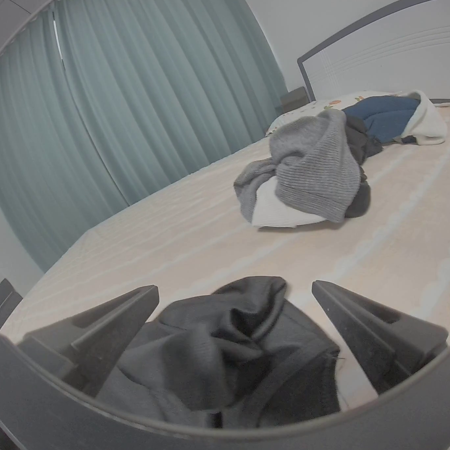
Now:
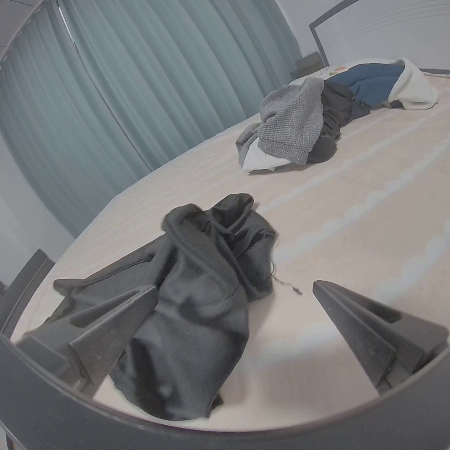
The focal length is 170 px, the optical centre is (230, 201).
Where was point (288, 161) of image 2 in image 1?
[321, 218]
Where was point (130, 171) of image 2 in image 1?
[106, 203]
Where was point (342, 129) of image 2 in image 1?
[365, 171]
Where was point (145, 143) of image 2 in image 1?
[123, 174]
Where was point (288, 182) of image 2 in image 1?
[325, 248]
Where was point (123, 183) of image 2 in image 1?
[97, 215]
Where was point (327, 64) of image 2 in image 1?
[313, 99]
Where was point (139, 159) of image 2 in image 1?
[115, 191]
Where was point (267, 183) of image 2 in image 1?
[294, 249]
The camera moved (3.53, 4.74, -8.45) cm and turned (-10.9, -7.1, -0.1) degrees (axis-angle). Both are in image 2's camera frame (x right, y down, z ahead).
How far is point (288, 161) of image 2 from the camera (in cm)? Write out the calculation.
In image 1: (321, 218)
Lens distortion: too large to triangulate
Estimated depth ≈ 24.2 cm
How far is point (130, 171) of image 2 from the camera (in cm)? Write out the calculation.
In image 1: (106, 203)
Lens distortion: too large to triangulate
Estimated depth ≈ 147.9 cm
